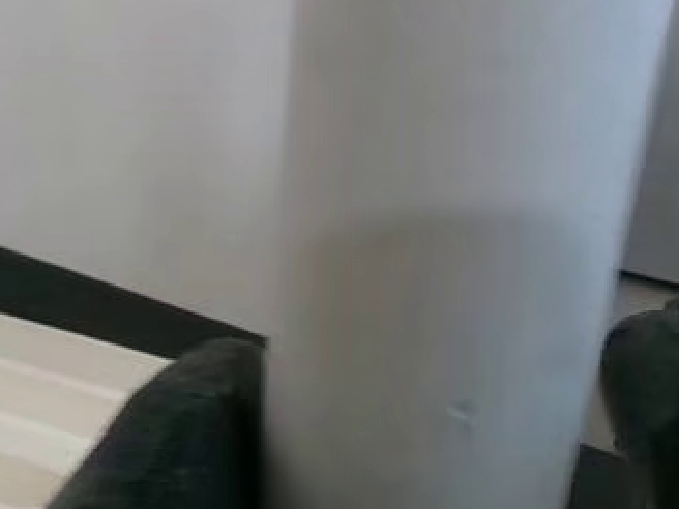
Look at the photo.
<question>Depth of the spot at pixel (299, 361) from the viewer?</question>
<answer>3.0 inches.</answer>
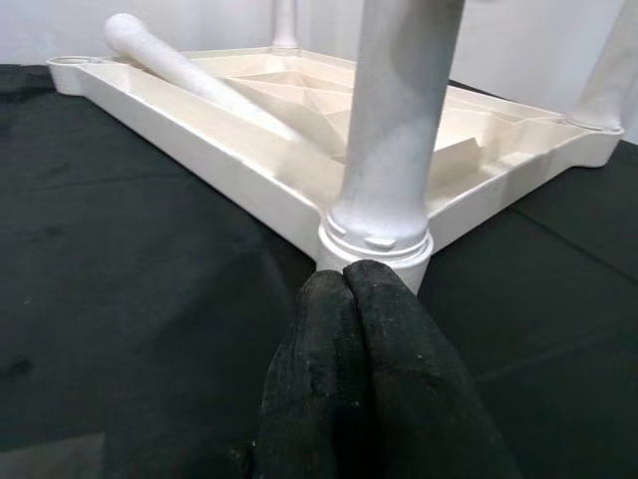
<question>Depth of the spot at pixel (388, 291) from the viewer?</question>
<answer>3.0 inches.</answer>
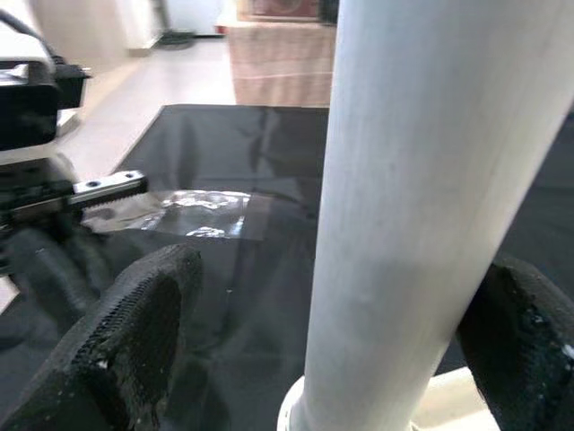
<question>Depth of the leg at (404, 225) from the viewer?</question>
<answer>2.3 inches.</answer>
